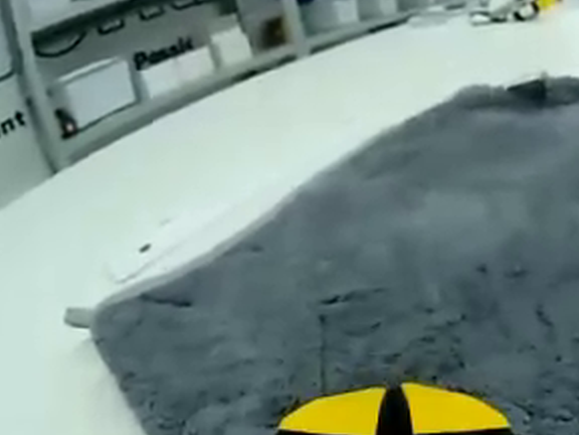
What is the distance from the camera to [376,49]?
0.87 metres

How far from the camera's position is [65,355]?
0.21m

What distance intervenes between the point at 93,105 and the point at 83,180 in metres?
1.54

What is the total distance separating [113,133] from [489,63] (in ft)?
6.75

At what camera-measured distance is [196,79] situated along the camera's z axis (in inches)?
88.49

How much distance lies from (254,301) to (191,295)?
34 mm

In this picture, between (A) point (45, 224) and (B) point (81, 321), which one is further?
(A) point (45, 224)

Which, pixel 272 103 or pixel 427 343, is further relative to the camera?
pixel 272 103

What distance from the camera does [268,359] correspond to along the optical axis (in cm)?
15.6

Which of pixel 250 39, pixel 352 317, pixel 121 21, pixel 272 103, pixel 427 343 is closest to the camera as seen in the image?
pixel 427 343

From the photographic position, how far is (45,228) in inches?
17.66

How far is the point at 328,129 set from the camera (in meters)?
0.41

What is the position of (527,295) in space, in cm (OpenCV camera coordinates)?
(8.8, 3.1, 14.0)

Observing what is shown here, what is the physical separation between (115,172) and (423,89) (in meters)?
0.42

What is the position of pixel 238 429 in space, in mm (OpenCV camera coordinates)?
(-20, 70, 129)

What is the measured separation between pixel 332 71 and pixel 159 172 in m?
0.41

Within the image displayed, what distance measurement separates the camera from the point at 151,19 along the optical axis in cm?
229.9

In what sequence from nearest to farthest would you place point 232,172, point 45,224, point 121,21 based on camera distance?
point 232,172
point 45,224
point 121,21

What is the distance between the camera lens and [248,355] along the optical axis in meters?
0.17

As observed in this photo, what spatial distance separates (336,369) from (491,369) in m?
0.05

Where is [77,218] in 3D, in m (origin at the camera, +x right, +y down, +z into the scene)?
(-0.240, 0.004, 0.436)

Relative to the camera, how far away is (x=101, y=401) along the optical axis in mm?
170

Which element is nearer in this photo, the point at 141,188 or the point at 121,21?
the point at 141,188
